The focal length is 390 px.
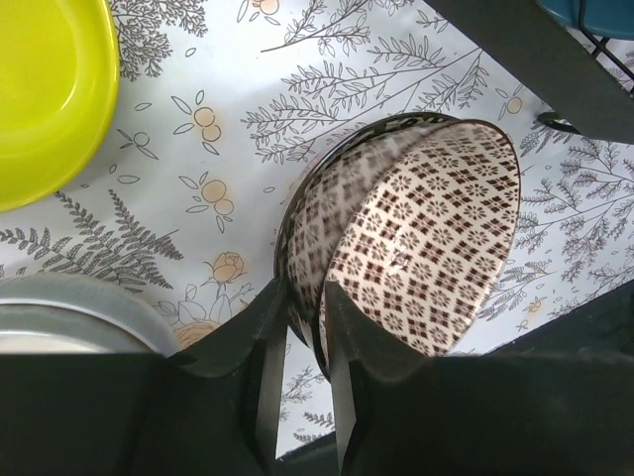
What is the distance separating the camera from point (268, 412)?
0.255 feet

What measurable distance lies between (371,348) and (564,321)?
0.919 feet

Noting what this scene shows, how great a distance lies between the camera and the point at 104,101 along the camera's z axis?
13.1cm

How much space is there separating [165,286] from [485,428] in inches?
8.09

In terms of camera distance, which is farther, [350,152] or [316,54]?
[316,54]

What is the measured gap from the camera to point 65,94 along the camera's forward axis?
16.0 centimetres

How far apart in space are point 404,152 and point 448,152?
0.05 m

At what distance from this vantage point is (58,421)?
0.03m

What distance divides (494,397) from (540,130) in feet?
0.79

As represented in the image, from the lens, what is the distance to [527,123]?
0.22 meters

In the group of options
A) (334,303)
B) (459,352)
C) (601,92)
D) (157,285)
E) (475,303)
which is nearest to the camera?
(334,303)

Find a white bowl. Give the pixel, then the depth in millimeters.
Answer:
(68, 316), 135 millimeters

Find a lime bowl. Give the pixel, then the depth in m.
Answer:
[39, 89], 0.158 m

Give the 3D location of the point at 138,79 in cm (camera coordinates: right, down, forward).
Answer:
(-7.7, -7.3, 17.3)

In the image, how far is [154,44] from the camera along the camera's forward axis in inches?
6.66

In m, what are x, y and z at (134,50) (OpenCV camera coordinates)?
(-0.077, -0.084, 0.168)

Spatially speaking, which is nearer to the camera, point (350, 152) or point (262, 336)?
point (262, 336)

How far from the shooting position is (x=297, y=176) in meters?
0.20

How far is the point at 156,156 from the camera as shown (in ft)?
0.61

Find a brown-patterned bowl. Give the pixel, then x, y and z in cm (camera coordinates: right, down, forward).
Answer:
(425, 248), at (5.7, 0.3, 19.1)
